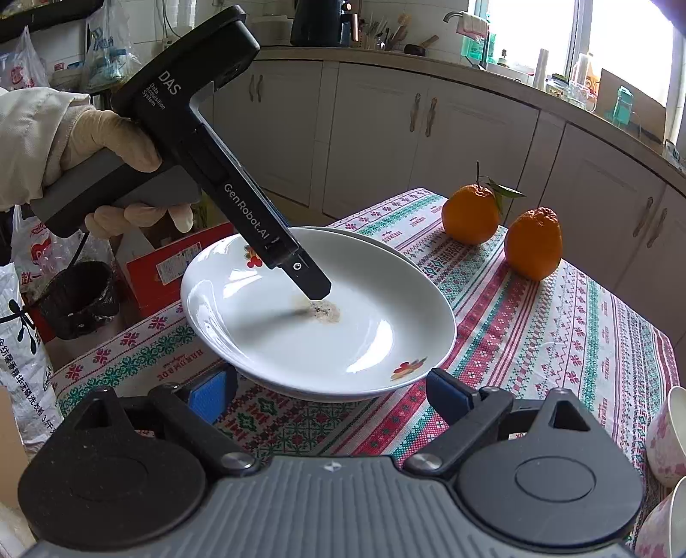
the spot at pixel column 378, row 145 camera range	108.7 cm
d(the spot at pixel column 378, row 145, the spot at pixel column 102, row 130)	110.0 cm
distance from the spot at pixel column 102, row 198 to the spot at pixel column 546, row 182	105.5 cm
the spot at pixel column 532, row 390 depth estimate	22.9 cm
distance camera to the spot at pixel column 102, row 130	13.5 cm
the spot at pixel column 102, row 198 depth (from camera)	16.3 cm
